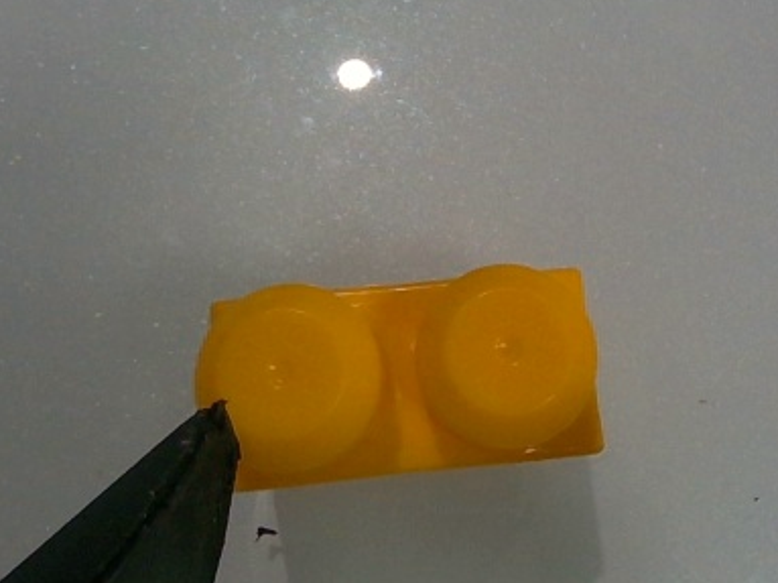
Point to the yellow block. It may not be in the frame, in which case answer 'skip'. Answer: x=403, y=376
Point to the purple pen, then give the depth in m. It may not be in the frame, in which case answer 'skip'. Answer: skip
